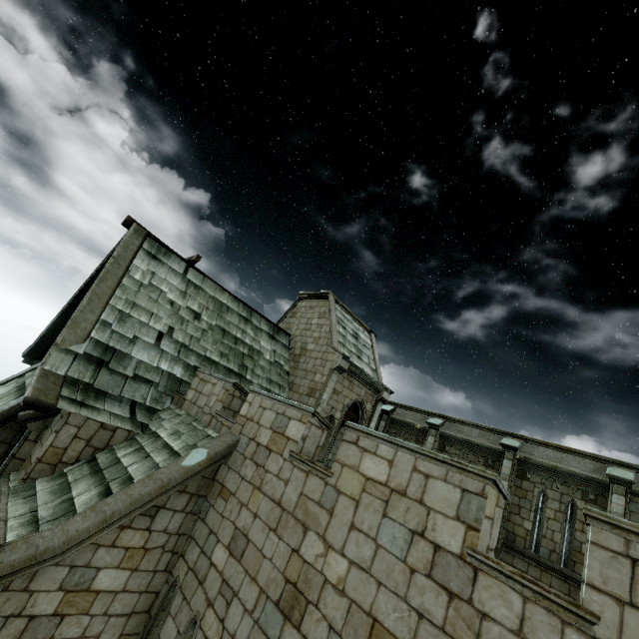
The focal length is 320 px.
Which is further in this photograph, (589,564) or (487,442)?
(487,442)

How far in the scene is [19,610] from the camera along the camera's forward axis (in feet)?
15.9

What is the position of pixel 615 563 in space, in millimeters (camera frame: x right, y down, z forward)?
(2680, 2210, 2893)

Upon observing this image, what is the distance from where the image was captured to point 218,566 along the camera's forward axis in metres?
5.67

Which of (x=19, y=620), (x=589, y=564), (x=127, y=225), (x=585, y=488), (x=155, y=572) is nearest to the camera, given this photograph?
(x=589, y=564)

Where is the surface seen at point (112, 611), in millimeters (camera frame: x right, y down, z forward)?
(-3691, 5202, 5691)

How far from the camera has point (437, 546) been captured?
3.79 metres

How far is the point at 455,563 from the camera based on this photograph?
11.8ft

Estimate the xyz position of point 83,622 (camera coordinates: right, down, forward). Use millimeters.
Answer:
(-3996, 5127, 5406)

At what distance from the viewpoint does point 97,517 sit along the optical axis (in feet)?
17.7

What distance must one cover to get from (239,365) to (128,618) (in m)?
8.09

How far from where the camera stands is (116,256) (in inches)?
421

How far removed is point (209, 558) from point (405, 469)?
13.9 feet

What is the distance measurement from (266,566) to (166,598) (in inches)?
105

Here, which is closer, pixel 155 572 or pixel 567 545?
pixel 155 572

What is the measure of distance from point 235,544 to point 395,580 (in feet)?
10.3

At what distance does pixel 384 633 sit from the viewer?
12.1 feet

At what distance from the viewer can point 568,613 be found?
2.91m

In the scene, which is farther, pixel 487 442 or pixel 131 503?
pixel 487 442

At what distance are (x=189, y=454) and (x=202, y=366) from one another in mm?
5200

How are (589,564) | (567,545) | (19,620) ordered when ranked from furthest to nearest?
(567,545) → (19,620) → (589,564)

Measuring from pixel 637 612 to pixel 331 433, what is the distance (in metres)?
11.8

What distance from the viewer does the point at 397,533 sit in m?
4.13
